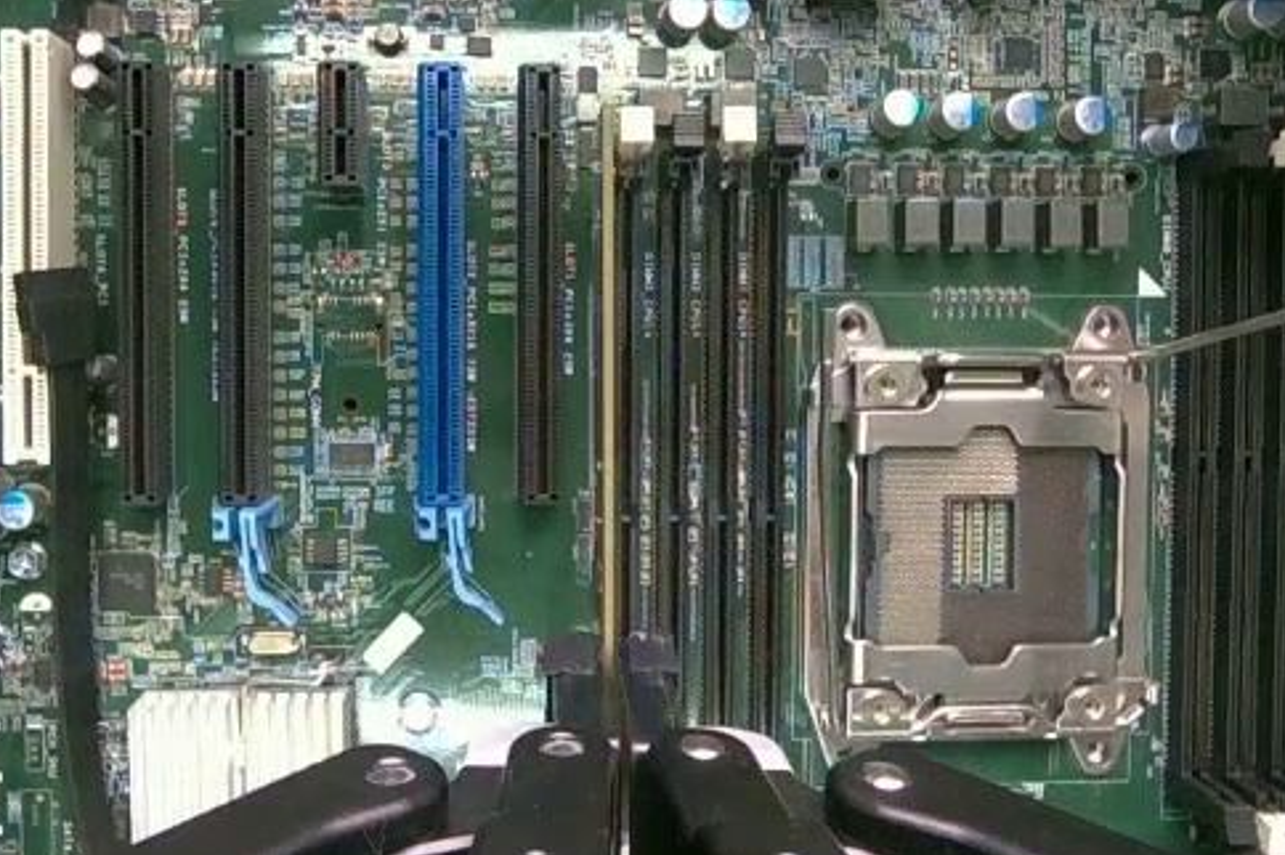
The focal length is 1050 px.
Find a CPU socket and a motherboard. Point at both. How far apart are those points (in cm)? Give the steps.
CPU socket: at (975, 537), depth ≈ 22.4 cm
Motherboard: at (346, 43), depth ≈ 21.9 cm
Gap across the image ≈ 17.0 cm
Depth gap = 22.4 - 21.9 = 0.5 cm
Straight-line distance = √(gap across the image² + depth gap²) = √(17.0² + 0.5²) = 17.0 cm
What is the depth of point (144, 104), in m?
0.209
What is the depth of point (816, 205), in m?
0.223
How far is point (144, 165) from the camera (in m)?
0.209
